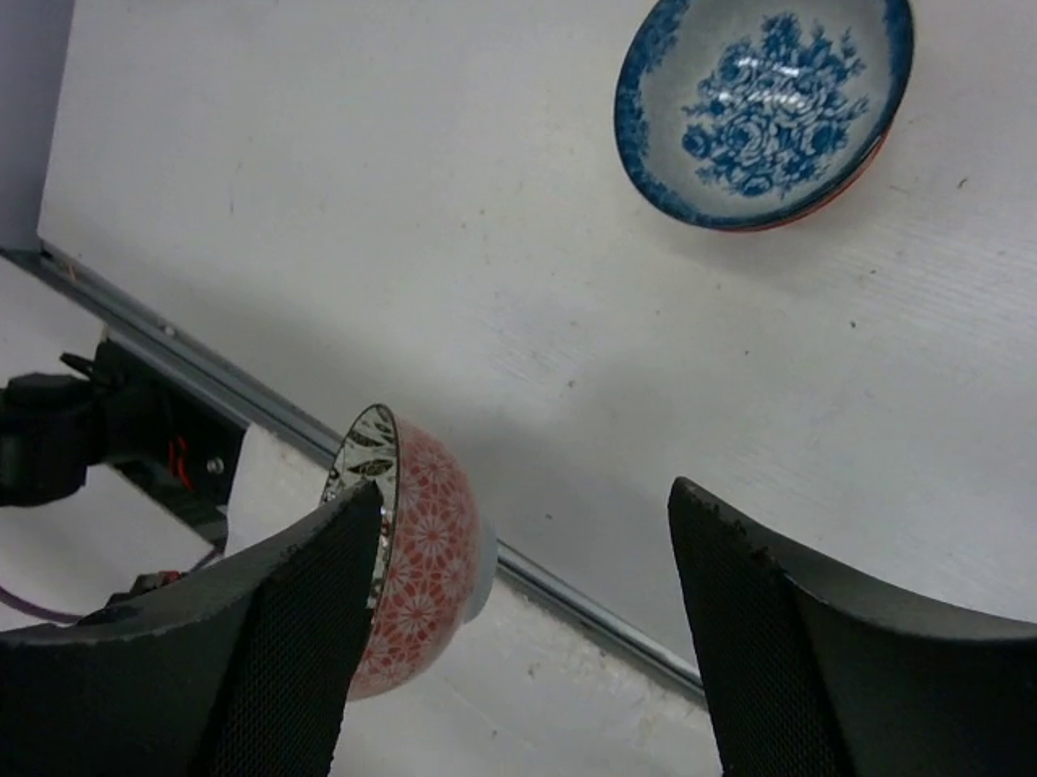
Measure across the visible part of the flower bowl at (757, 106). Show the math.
Actual span ≈ 11.3 cm
Edges: (614, 115), (893, 115)
Span in pixels = 893 − 614 = 279 px
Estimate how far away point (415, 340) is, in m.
0.430
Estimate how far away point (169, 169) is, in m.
0.531
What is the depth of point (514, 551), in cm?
40.9
